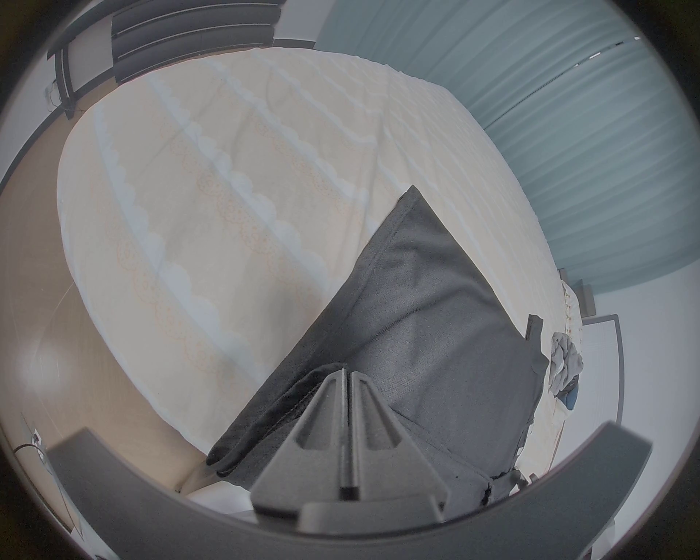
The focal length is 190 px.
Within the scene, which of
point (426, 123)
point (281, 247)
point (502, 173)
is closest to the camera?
point (281, 247)

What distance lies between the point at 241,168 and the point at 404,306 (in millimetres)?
181

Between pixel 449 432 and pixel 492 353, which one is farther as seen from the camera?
pixel 492 353

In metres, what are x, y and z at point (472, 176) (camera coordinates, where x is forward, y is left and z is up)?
(0.346, -0.276, 0.233)

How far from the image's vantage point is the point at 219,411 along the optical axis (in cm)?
8.9

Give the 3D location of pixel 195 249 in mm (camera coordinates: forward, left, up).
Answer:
(103, 102, 20)

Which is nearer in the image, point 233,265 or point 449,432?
point 233,265

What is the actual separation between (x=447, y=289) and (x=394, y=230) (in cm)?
8.7

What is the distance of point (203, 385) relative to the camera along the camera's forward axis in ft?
0.292

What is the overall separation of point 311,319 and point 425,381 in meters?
0.119

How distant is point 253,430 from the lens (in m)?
0.089

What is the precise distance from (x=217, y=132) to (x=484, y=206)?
0.452 metres

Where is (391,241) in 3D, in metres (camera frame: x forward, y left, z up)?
(0.172, -0.039, 0.036)

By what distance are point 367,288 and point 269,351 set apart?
8.6 cm

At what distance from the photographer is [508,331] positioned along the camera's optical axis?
25.6 cm

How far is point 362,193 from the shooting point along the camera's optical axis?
0.577 ft

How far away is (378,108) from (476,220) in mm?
255

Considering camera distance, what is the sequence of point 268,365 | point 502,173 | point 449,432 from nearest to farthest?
point 268,365
point 449,432
point 502,173

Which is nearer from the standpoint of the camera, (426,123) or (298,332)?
(298,332)

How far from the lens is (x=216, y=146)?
0.121 meters

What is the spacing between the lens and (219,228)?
0.370 ft

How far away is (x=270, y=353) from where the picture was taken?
0.369 ft

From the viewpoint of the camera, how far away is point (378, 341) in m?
0.142
